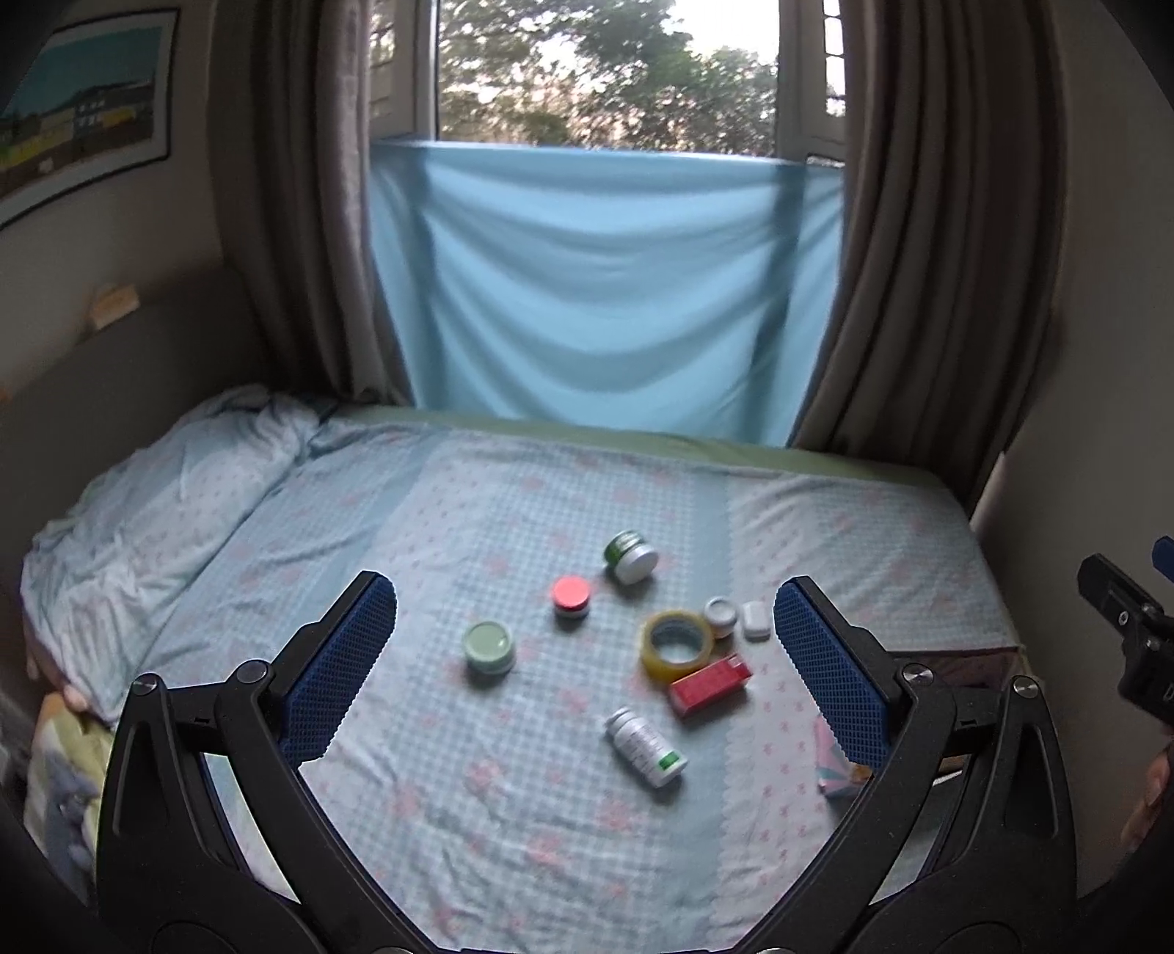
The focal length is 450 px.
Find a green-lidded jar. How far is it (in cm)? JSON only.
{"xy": [629, 555], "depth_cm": 64.7}
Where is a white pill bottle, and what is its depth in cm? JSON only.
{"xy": [654, 756], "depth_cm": 41.5}
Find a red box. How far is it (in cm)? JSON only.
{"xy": [723, 677], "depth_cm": 50.1}
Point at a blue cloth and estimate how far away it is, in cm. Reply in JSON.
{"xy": [572, 286], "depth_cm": 107.7}
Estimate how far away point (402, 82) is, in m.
0.814
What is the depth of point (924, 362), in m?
0.789
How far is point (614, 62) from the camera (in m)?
0.768
